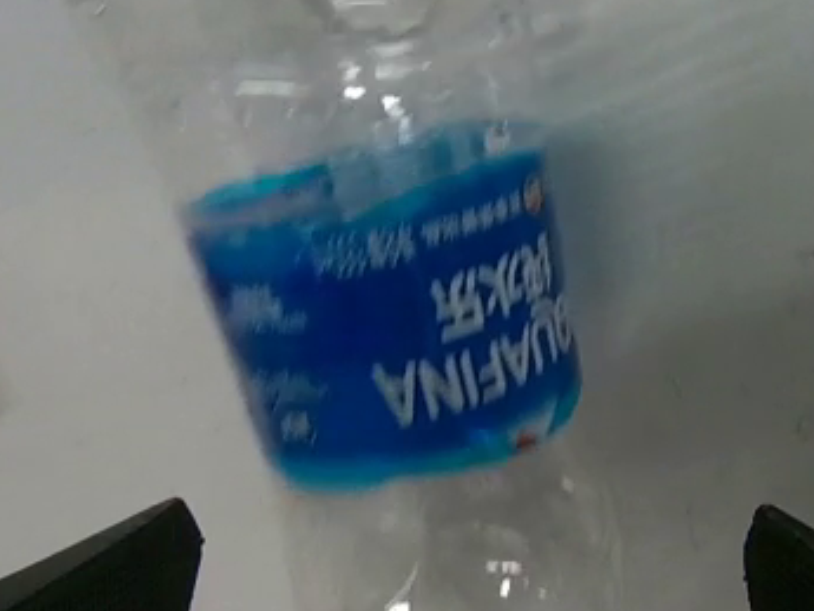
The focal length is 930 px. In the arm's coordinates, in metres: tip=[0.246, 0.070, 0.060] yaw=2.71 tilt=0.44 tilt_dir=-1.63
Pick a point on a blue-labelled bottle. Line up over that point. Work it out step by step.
Blue-labelled bottle: at (402, 317)
Going straight down, the gripper lands at: (522, 386)
Error right in the image ≈ -0.007 m
Error up in the image ≈ 0.039 m
Image right, in the arm's axes = (cos(yaw), sin(yaw)) = (cos(2.71), sin(2.71)) = (-0.908, 0.418)
Image up, in the arm's axes = (-sin(yaw), cos(yaw)) = (-0.418, -0.908)
Move = error right × image right + error up × image up = -0.007 × (-0.908, 0.418) + 0.039 × (-0.418, -0.908) = (-0.010, -0.038) m
New position = tip + move = (0.246, 0.070) + (-0.010, -0.038) = (0.236, 0.032) m
Distance to move = √((-0.010)² + (-0.038)²) = 0.039 m
Lined up already (within 0.02 m)? 0.039 ≥ 0.02, so no
